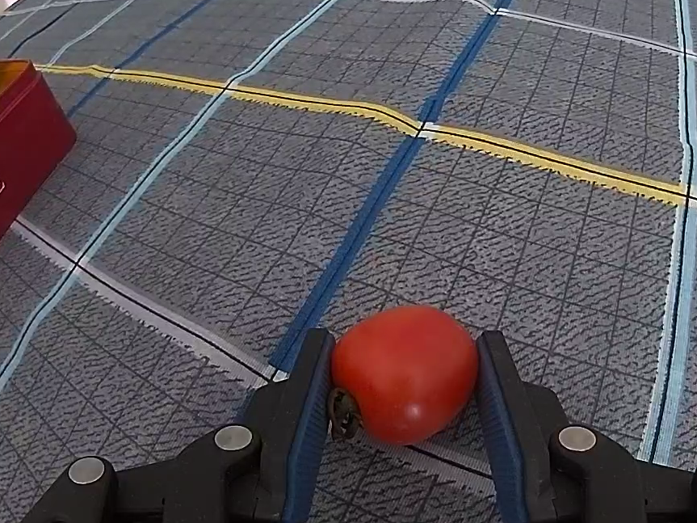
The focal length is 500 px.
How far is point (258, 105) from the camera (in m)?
0.219
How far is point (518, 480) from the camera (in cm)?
6.7
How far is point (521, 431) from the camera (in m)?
0.077
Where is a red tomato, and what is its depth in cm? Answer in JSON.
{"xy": [406, 364], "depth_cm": 10.1}
